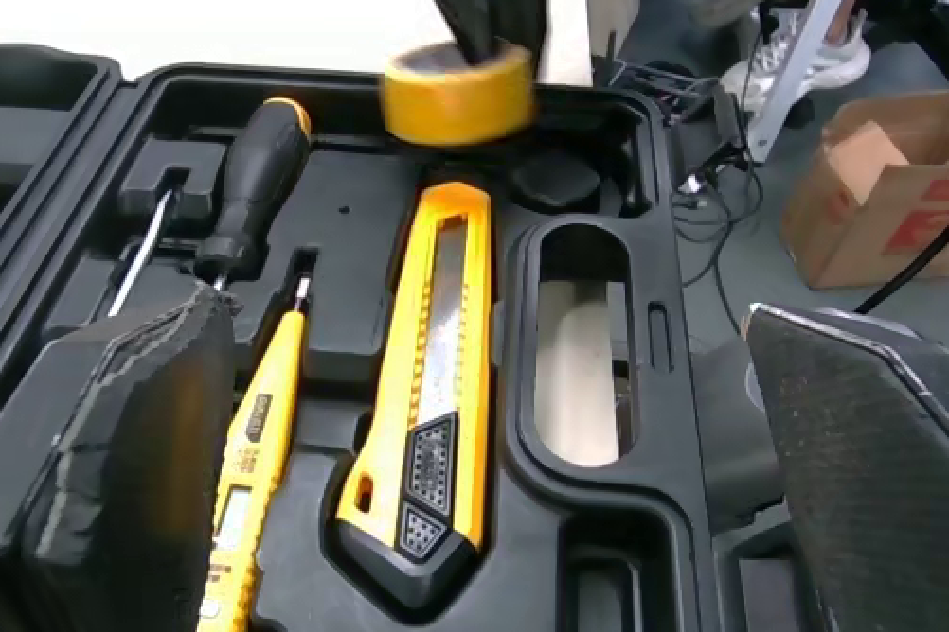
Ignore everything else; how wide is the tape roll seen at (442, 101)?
33 millimetres
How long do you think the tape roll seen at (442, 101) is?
50 millimetres
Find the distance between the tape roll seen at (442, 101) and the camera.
234 millimetres
